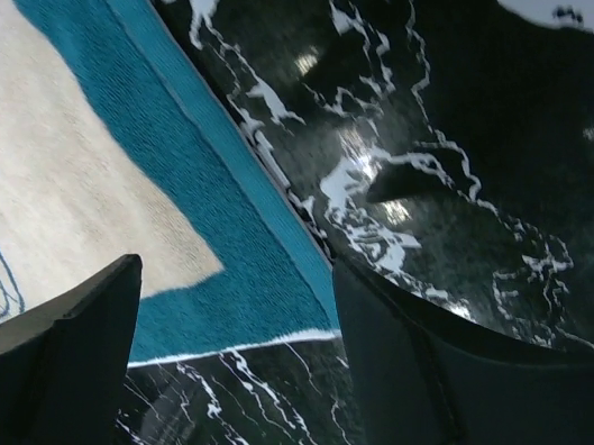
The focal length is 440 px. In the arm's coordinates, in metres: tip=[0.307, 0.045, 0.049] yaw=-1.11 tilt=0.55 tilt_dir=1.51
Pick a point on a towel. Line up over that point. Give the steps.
Towel: pixel (55, 143)
Where the gripper would land: (282, 206)
Offset right in the image ≈ -0.127 m
Offset up in the image ≈ 0.001 m
Image right, in the arm's axes = (cos(yaw), sin(yaw)) = (cos(-1.11), sin(-1.11)) = (0.445, -0.896)
Image up, in the arm's axes = (-sin(yaw), cos(yaw)) = (0.896, 0.445)
Move = offset right · image right + offset up · image up = -0.127 · (0.445, -0.896) + 0.001 · (0.896, 0.445) = (-0.056, 0.114) m
Target = tip + move = (0.307, 0.045) + (-0.056, 0.114) = (0.251, 0.159) m
Distance to move = √((-0.056)² + 0.114²) = 0.127 m
Lined up before the move (within 0.02 m)? 0.127 ≥ 0.02, so no
